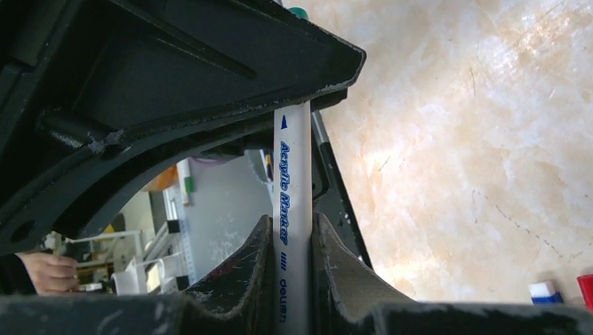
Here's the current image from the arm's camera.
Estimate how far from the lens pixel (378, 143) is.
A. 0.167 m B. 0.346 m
B
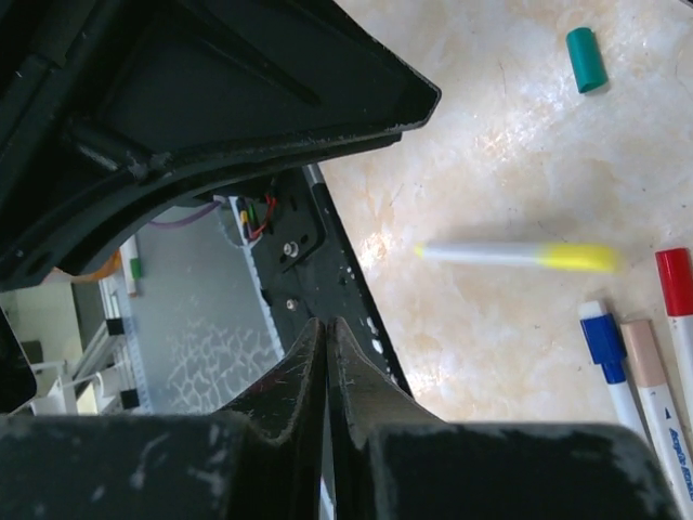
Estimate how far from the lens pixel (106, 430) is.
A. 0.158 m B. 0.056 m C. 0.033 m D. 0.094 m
C
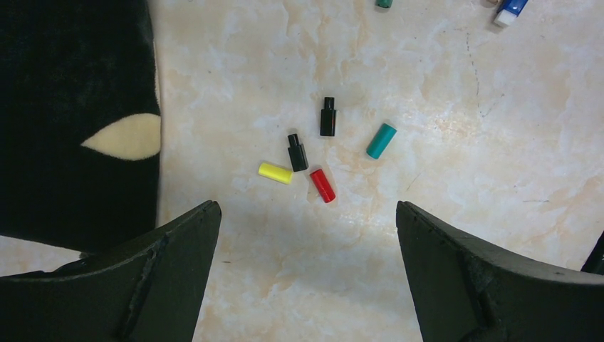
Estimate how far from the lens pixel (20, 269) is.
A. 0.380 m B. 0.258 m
A
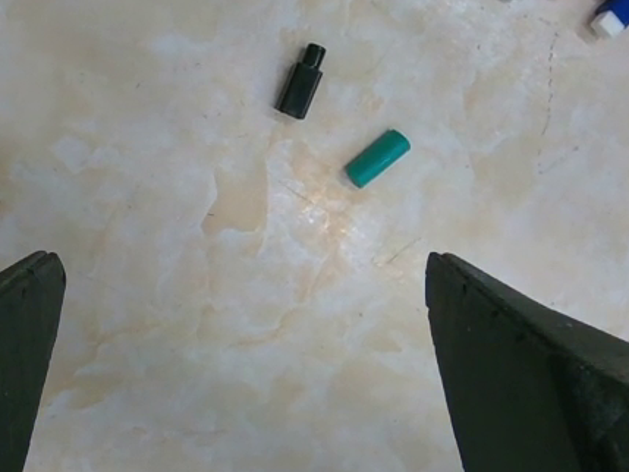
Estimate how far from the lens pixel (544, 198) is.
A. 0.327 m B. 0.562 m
A
